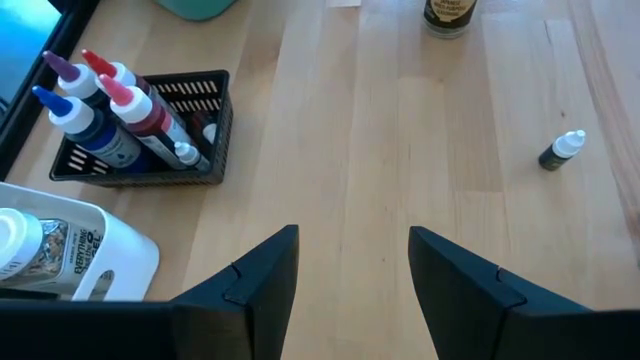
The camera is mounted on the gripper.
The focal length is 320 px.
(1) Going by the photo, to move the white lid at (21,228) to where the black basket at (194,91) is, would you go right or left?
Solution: right
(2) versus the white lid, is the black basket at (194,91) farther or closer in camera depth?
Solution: farther
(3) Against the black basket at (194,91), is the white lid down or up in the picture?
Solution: down
